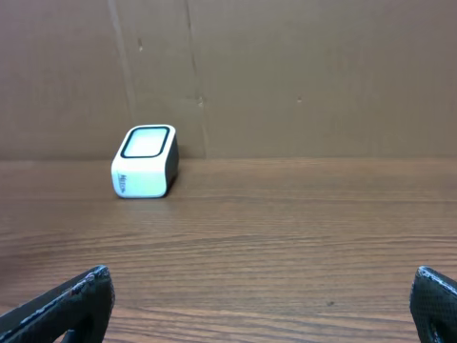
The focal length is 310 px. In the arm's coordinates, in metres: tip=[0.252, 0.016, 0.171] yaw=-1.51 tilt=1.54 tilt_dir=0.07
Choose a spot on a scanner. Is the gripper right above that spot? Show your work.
Scanner: pixel (146, 162)
Going straight down, the gripper lands: below the picture
Error right in the picture ≈ -0.193 m
Error up in the picture ≈ 0.379 m
Picture right, in the arm's axes = (cos(yaw), sin(yaw)) = (cos(-1.51), sin(-1.51)) = (0.061, -0.998)
Picture up, in the arm's axes = (-sin(yaw), cos(yaw)) = (0.998, 0.061)
Move = error right × picture right + error up × picture up = -0.193 × (0.061, -0.998) + 0.379 × (0.998, 0.061) = (0.366, 0.216) m
New position = tip + move = (0.252, 0.016) + (0.366, 0.216) = (0.618, 0.232) m
Length of the move = √(0.366² + 0.216²) = 0.425 m
Lined up (within 0.02 m)? 0.425 ≥ 0.02, so no
